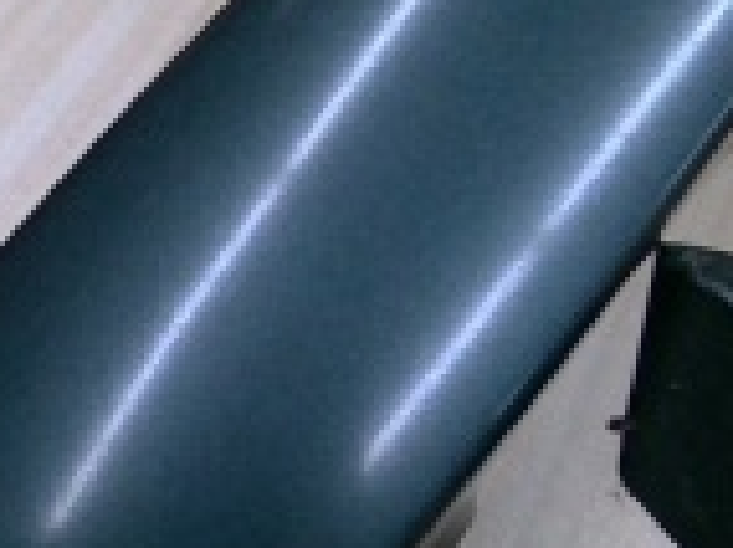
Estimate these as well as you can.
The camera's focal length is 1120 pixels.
Q: distance from camera to the spot at pixel 156,514?
A: roughly 8.2 cm
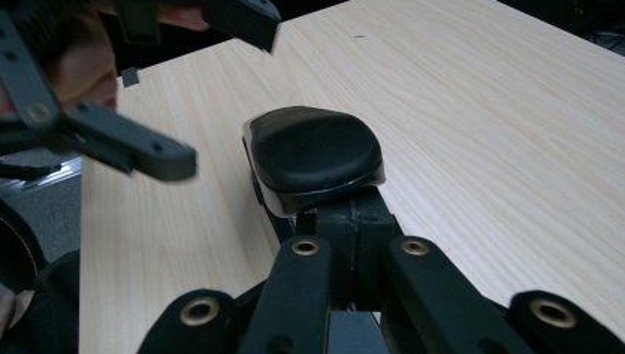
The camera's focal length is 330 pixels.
Q: distance from camera to the spot at pixel 268,32?
A: roughly 16.2 cm
